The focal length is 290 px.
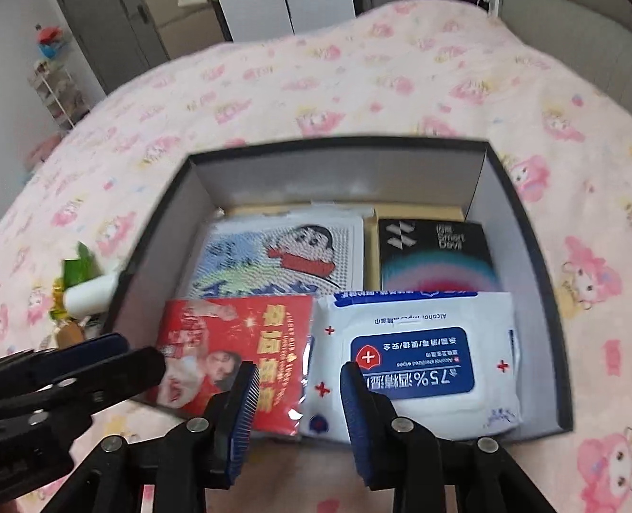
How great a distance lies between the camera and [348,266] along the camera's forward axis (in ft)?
0.787

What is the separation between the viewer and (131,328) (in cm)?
19.1

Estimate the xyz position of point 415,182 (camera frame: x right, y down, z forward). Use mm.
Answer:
(98, -74, 273)

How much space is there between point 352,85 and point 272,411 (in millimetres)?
584

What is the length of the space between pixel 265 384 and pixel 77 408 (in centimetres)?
11.8

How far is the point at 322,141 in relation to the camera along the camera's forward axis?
0.827 ft

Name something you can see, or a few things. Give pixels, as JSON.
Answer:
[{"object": "small rack", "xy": [54, 87]}]

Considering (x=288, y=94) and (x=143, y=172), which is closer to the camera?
(x=143, y=172)

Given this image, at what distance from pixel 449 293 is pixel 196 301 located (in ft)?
0.637

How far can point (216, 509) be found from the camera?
0.511 ft

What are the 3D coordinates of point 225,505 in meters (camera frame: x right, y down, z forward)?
(-0.069, 0.192, 0.158)

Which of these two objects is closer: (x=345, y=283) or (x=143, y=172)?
(x=345, y=283)

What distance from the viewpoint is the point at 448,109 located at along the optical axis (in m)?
0.422

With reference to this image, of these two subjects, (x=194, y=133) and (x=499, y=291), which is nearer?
(x=499, y=291)

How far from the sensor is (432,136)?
234 millimetres

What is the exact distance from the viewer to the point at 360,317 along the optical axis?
0.192m

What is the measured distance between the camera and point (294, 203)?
1.034 ft

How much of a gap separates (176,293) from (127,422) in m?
0.145
